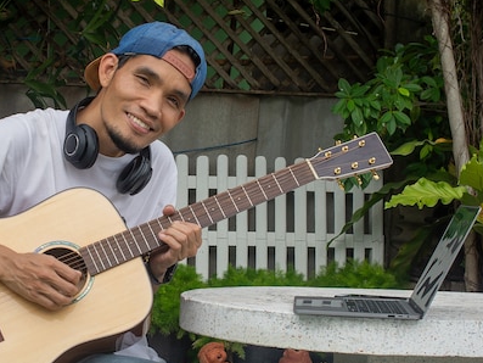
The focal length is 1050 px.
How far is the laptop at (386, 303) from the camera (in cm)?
199.9
